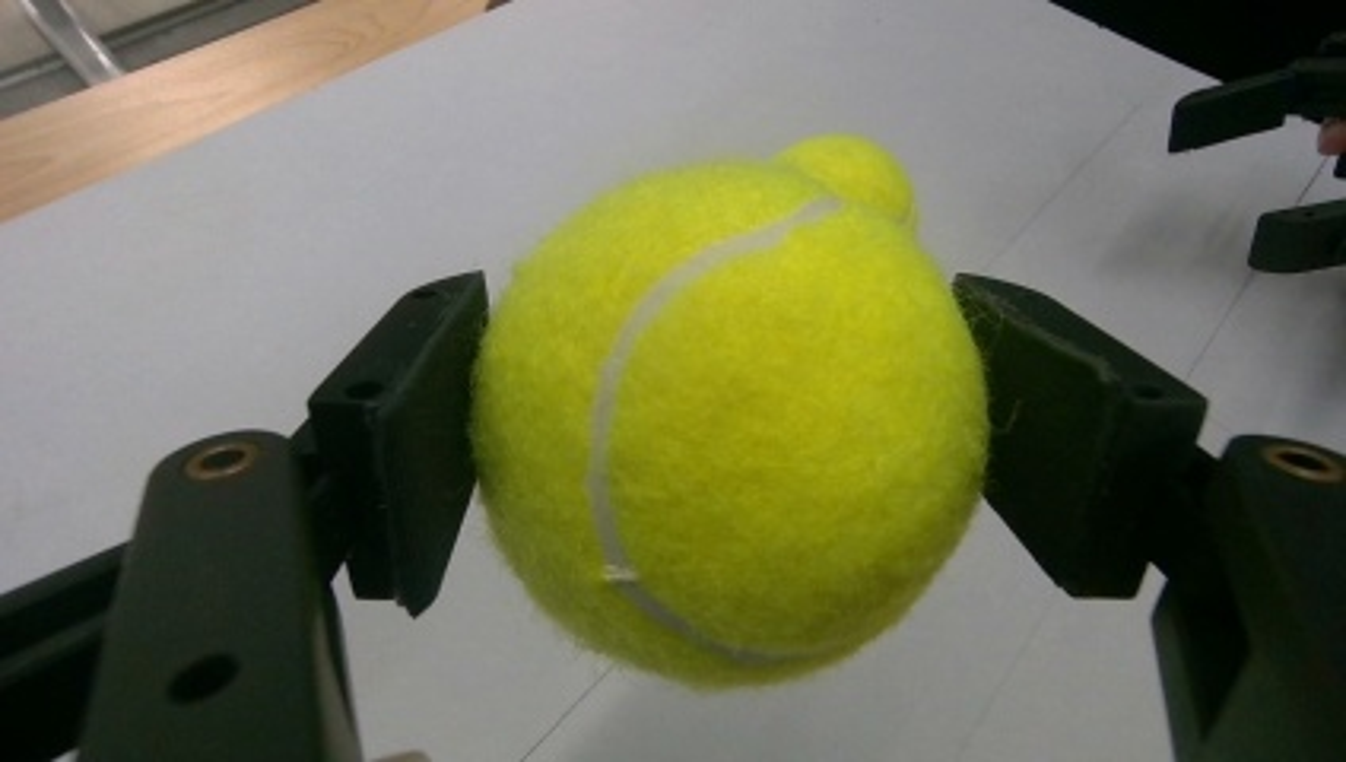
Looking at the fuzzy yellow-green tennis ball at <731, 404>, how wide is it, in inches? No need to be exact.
3 inches
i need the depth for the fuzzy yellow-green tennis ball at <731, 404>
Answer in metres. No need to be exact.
Depth: 0.08 metres.
